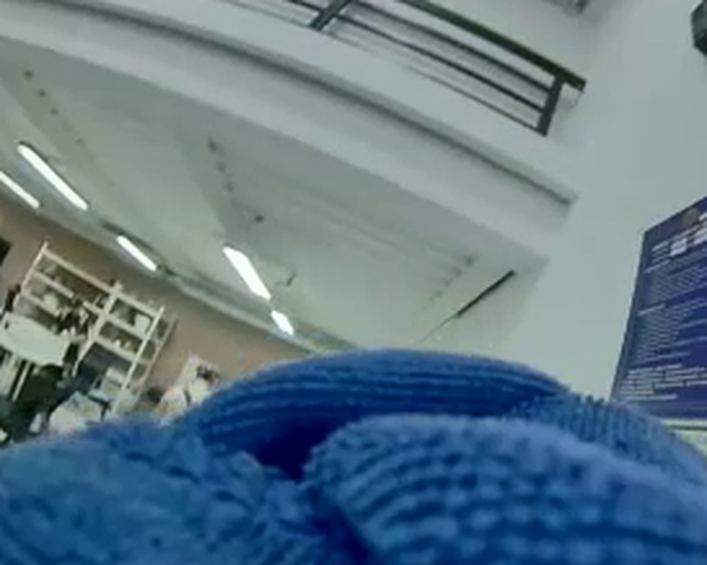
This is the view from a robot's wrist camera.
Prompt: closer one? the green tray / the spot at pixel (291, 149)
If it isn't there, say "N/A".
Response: N/A

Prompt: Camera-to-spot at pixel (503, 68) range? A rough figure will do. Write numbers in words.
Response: One hundred ninety-four centimetres.

